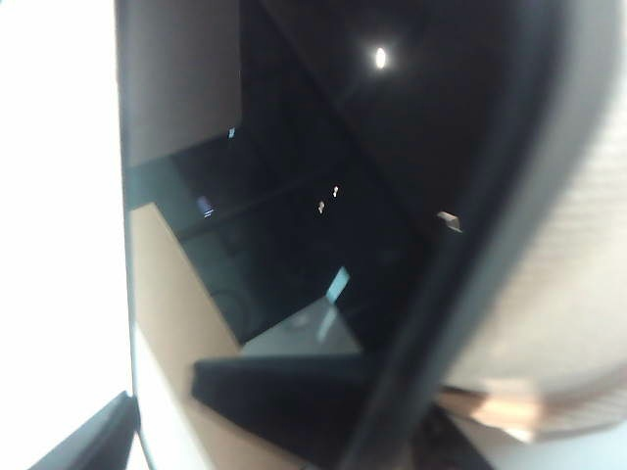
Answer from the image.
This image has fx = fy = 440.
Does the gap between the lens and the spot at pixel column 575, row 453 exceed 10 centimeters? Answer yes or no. no
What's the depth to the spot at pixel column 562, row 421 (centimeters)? 7.9 centimeters
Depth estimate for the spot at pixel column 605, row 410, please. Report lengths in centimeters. 7.5 centimeters
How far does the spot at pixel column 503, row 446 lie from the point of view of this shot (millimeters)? 86 millimeters
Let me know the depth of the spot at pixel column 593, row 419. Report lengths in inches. 3.0 inches
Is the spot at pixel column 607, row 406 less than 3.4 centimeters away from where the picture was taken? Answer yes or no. no
